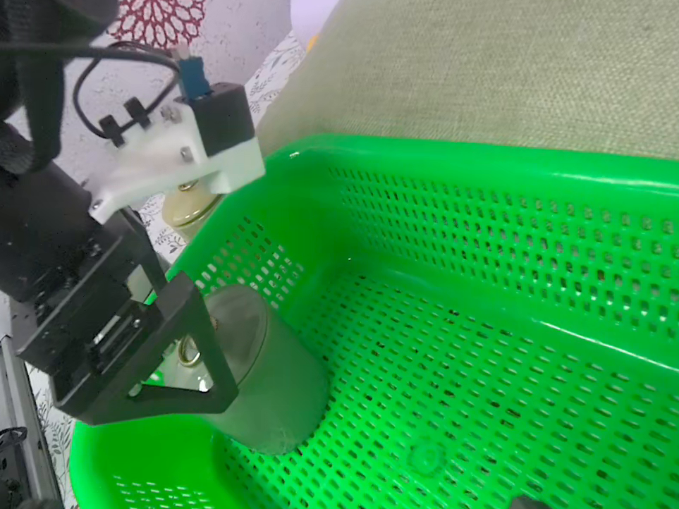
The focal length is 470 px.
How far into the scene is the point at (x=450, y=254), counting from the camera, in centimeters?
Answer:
The camera is 31.0 centimeters from the point at (x=450, y=254).
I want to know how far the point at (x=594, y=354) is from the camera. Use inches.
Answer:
Its depth is about 10.6 inches.
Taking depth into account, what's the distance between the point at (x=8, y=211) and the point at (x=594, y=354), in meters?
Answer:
My estimate is 0.287 meters.
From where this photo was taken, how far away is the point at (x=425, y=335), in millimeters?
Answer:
The depth is 322 millimeters.
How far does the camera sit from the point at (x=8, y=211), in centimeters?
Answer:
I'd estimate 16.9 centimeters.
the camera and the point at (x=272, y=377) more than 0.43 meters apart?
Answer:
Nope.
